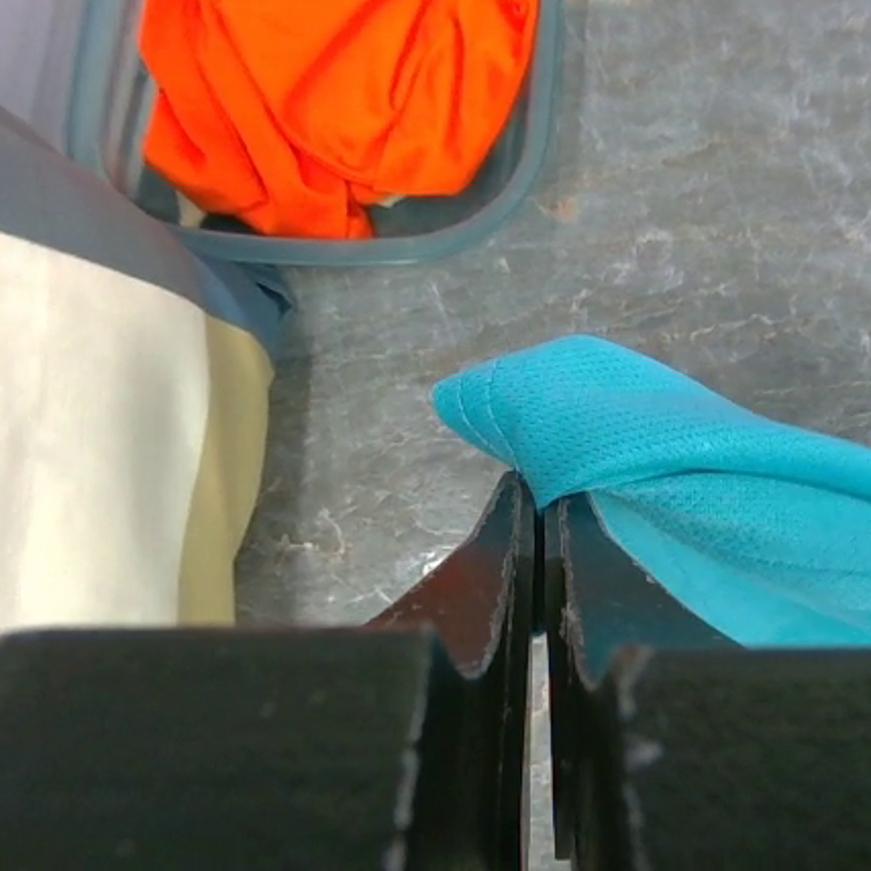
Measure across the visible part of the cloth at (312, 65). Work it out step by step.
Real span ≈ 20.7 cm
Opposite edges: (147, 65), (527, 65)
Span in pixels = 527 - 147 = 380 px
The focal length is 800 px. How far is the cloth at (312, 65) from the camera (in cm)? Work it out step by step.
Distance from the camera = focal length × real span / span in pixels = 800 × 20.7 / 380 = 43.6 cm
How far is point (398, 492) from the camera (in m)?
0.44
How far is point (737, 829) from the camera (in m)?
0.03
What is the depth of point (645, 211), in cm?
47.7
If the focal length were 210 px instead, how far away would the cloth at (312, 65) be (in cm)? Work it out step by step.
Distance from the camera = focal length × real span / span in pixels = 210 × 20.7 / 380 = 11.4 cm
